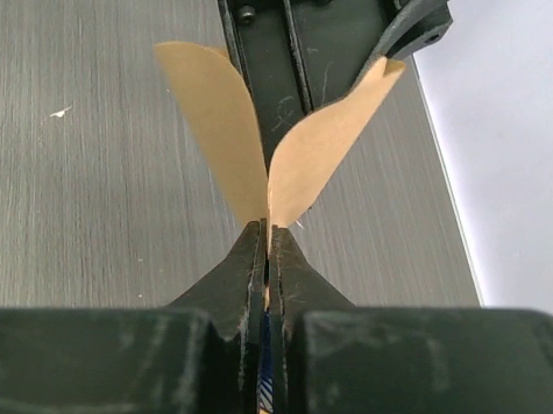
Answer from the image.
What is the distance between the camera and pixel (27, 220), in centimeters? 40.3 cm
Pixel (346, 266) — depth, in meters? 0.589 m
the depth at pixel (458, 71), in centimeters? 78.6 cm
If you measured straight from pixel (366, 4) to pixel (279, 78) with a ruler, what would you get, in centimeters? 4.2 cm
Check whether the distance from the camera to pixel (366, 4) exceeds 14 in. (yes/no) no
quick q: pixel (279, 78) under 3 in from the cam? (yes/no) no
